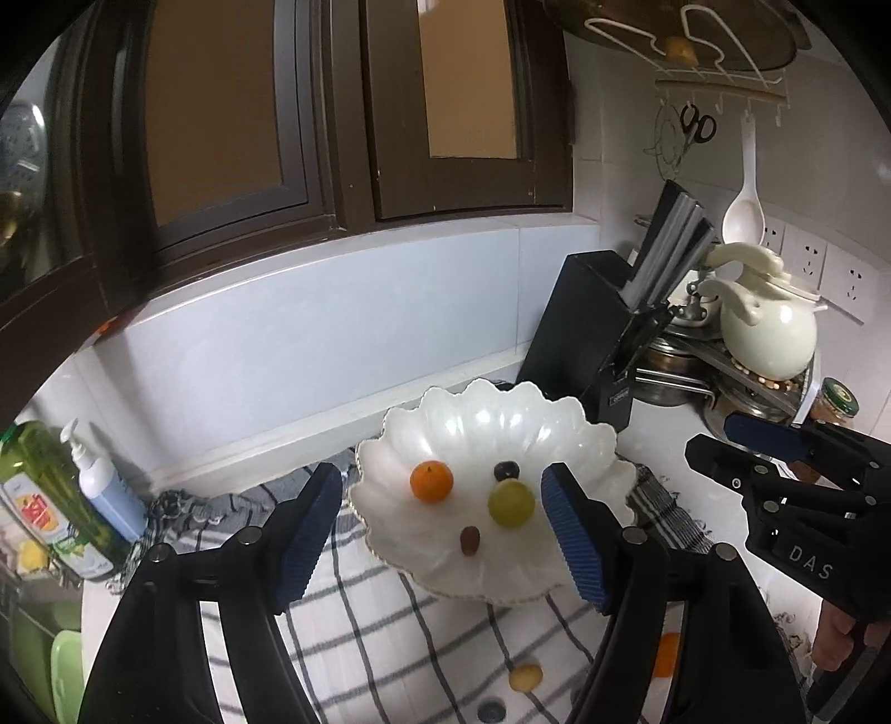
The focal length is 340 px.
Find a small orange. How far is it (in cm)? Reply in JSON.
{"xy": [431, 480], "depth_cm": 34.1}
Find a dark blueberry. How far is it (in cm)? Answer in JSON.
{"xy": [505, 470], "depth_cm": 35.8}
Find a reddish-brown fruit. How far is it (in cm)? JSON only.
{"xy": [469, 540], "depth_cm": 29.9}
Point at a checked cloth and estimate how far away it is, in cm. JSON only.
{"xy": [390, 630], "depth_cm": 24.0}
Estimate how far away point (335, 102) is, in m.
0.290
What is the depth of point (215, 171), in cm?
32.2
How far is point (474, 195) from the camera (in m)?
0.435
